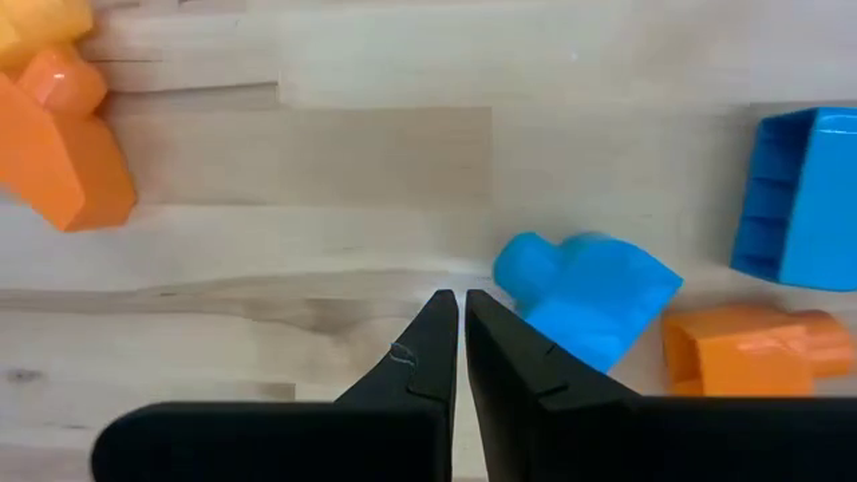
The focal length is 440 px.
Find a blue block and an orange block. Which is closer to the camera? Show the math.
Blue block: pixel (591, 288), depth ≈ 16.3 cm
Orange block: pixel (63, 172), depth ≈ 18.4 cm
Compare the depths: 16.3 < 18.4
Closer: blue block
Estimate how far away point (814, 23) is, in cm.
17.1
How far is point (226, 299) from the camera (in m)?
0.22
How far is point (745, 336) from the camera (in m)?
0.16
